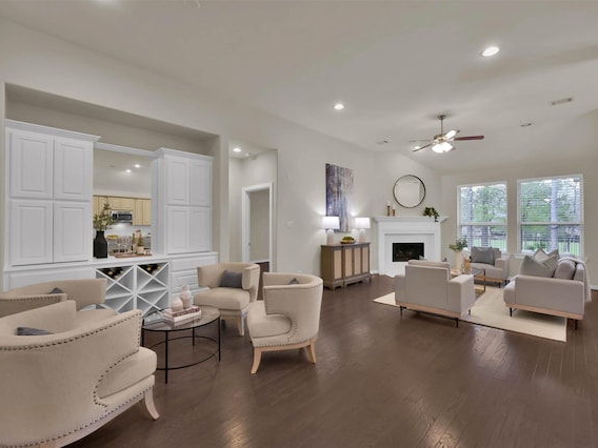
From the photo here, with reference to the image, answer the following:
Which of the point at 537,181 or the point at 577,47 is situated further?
the point at 537,181

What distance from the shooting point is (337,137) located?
6.66 metres

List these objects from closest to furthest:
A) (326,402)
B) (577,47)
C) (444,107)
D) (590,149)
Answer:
(326,402)
(577,47)
(444,107)
(590,149)

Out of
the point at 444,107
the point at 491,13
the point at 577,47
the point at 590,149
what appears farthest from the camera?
the point at 590,149

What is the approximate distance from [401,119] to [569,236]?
448 cm

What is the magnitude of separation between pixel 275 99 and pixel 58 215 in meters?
3.29

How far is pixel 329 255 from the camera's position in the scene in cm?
609

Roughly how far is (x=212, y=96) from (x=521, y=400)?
508 cm

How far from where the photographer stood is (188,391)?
7.89 feet

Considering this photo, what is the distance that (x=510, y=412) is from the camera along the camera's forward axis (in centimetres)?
211

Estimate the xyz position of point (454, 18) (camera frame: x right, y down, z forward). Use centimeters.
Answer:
(145, -193, 277)

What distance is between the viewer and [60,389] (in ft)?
5.00

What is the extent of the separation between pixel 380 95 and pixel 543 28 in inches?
76.6

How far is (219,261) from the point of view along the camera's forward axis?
475 centimetres

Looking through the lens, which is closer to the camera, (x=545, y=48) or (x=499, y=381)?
(x=499, y=381)

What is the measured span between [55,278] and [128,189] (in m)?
1.79

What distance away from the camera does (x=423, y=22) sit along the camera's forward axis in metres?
2.84

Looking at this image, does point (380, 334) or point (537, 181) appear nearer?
point (380, 334)

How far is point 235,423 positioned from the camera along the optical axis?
2015 millimetres

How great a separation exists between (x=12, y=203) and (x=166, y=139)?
212 centimetres

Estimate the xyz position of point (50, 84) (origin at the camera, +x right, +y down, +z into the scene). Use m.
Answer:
(-2.68, -1.50, 3.20)

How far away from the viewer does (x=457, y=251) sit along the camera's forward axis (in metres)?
5.47

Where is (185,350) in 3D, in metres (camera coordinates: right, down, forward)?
(-1.22, 1.36, 3.19)
